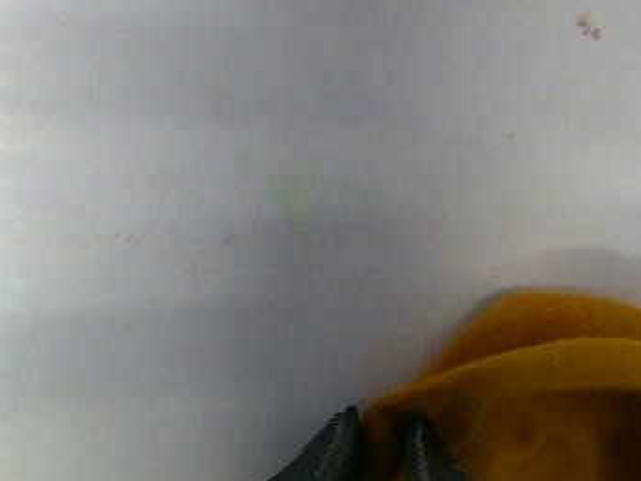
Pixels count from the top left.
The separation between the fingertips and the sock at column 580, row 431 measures 47 mm.
